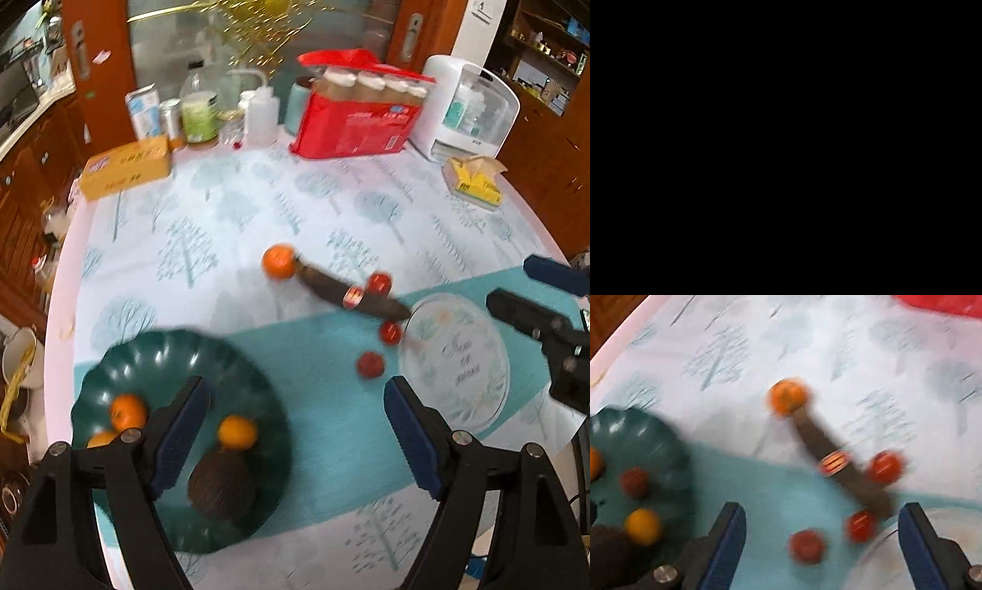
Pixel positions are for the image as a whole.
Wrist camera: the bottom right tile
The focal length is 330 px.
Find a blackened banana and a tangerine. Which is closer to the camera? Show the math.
Blackened banana: pixel (847, 477), depth: about 29.7 cm
Tangerine: pixel (787, 396), depth: about 34.8 cm
Depths: 29.7 < 34.8
Closer to the camera: blackened banana
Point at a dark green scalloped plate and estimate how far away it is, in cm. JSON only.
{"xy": [621, 418], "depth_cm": 34.1}
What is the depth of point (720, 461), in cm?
33.8
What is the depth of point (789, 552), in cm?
28.5
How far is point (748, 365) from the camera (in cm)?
42.1
